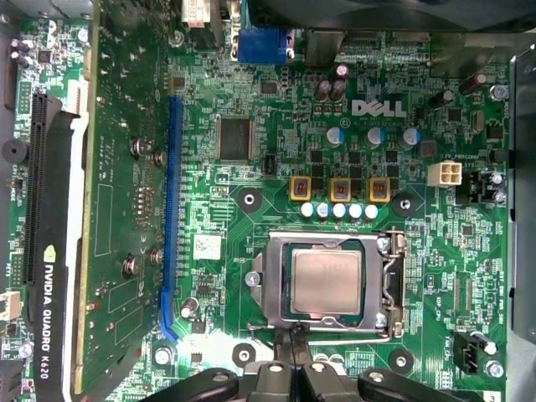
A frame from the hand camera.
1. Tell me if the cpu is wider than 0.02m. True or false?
true
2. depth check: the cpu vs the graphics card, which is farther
the cpu
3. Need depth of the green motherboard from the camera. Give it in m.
0.162m
